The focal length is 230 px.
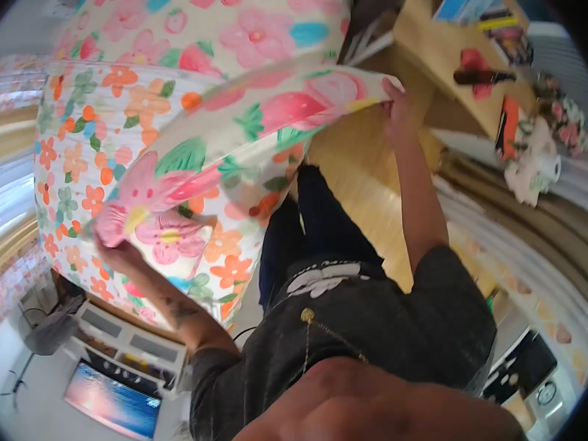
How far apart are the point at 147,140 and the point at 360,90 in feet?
2.41

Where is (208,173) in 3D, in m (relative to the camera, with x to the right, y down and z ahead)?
(-0.131, -0.074, 0.324)

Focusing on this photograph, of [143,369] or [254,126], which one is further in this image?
[143,369]

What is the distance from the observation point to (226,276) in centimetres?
90.1

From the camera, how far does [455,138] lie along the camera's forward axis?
1.06m

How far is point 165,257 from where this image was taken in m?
0.71

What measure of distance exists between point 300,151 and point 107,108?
0.79 metres

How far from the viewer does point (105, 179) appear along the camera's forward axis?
2.258 ft

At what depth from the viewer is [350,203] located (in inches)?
53.82

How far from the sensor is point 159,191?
1.020 feet

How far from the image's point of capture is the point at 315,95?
31.9 centimetres

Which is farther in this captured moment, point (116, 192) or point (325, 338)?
point (116, 192)

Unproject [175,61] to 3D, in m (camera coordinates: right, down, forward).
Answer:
(-0.399, -0.561, 0.559)

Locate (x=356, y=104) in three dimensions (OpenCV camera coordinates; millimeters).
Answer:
(101, -183, 314)

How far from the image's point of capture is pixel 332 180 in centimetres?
131.2

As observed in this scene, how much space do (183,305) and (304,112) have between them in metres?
0.40

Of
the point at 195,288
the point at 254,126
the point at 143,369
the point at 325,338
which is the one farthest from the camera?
the point at 143,369

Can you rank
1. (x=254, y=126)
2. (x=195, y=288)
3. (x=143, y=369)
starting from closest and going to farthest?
(x=254, y=126) → (x=195, y=288) → (x=143, y=369)

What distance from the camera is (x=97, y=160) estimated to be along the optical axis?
65.3 centimetres

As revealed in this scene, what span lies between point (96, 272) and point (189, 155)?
3.664 ft

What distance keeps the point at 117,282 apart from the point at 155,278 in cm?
77.6

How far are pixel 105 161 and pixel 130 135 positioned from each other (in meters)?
0.17

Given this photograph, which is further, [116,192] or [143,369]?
[143,369]
